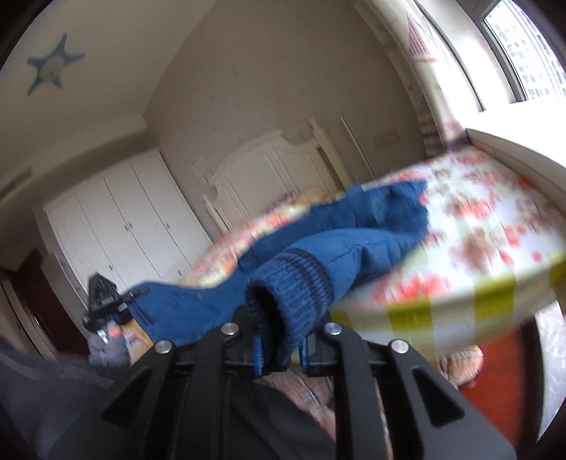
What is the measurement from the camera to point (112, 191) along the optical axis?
1971 mm

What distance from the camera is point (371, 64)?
3.291ft

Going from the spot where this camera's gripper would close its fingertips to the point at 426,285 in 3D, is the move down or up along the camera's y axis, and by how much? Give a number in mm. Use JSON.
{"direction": "down", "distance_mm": 29}

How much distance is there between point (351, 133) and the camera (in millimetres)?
1328

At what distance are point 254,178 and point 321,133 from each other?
2.426ft

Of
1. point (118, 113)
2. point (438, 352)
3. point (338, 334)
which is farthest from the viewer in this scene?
point (118, 113)

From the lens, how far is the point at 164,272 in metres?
2.280

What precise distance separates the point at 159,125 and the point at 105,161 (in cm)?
82.8

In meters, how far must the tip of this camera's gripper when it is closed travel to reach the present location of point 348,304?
0.192

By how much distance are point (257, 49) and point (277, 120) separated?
657 mm

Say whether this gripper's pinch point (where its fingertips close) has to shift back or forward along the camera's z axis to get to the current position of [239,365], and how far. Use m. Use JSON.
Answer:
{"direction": "back", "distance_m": 0.060}

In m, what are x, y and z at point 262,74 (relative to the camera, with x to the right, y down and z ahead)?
(-0.152, -1.227, 1.374)

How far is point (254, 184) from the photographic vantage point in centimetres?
192.6

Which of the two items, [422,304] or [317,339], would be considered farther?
[422,304]

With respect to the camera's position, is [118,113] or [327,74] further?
[118,113]

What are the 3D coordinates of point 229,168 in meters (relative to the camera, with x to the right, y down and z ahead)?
(-0.503, -0.607, 1.969)

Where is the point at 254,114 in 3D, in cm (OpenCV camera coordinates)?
(-22.3, -96.5, 159.4)

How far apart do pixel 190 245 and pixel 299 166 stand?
1.739m

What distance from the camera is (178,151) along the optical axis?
7.434ft

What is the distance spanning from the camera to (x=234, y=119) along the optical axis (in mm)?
1706

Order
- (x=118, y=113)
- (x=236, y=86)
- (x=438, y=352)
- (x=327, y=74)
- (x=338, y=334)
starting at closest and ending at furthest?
(x=338, y=334) < (x=438, y=352) < (x=327, y=74) < (x=236, y=86) < (x=118, y=113)

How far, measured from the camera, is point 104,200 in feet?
6.188

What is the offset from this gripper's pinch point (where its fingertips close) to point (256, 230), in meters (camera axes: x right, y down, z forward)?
(-0.109, -0.046, 0.792)

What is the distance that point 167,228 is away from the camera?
2.418m

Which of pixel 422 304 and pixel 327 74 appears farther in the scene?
pixel 327 74

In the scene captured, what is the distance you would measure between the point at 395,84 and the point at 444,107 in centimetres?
78.0

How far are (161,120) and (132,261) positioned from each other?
1720mm
